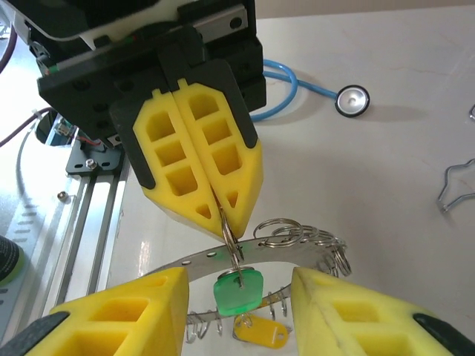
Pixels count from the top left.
Q: pos of the blue stethoscope relative to cam, x forward, y right, z up, in centimetres
A: (40.4, 16.2, 10.9)
